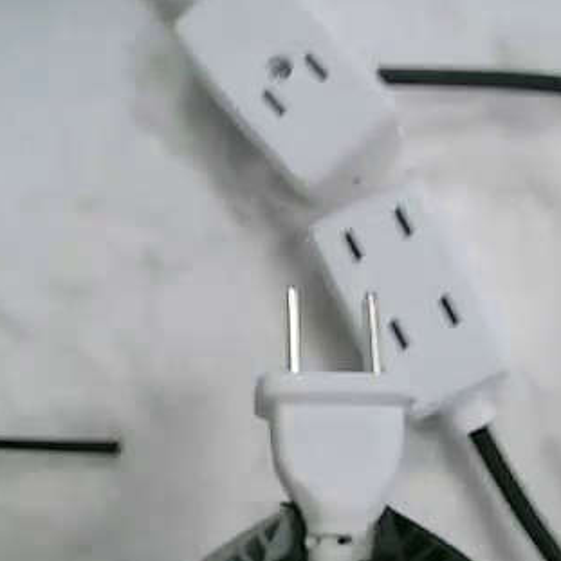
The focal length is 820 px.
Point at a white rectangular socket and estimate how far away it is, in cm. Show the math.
Pixel: (320, 114)
Endpoints: (241, 129), (336, 43)
Span in pixels = √((336 − 241)² + (129 − 43)²) = 128 px
Physical span ≈ 2.7 cm
Distance = focal length × physical span / span in pixels = 820 × 2.7 / 128 = 17.3 cm
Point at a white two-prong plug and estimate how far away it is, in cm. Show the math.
Pixel: (336, 421)
Endpoints: (275, 466), (397, 472)
Span in pixels = √((397 − 275)² + (472 − 466)²) = 122 px
Physical span ≈ 1.9 cm
Distance = focal length × physical span / span in pixels = 820 × 1.9 / 122 = 12.8 cm
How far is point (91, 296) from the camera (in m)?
0.195
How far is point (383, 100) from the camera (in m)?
0.177
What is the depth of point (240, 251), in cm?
19.3
